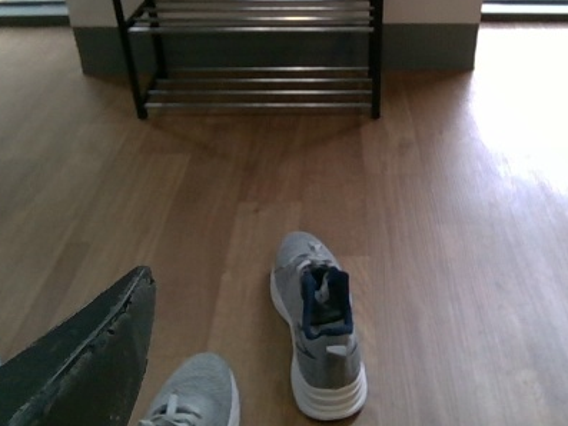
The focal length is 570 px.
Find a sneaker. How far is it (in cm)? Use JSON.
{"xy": [311, 296], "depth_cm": 57.5}
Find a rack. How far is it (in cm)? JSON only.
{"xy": [178, 87], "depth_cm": 124.8}
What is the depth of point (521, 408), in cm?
62.6
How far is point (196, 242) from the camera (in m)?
0.839
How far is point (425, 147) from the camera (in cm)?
104.8
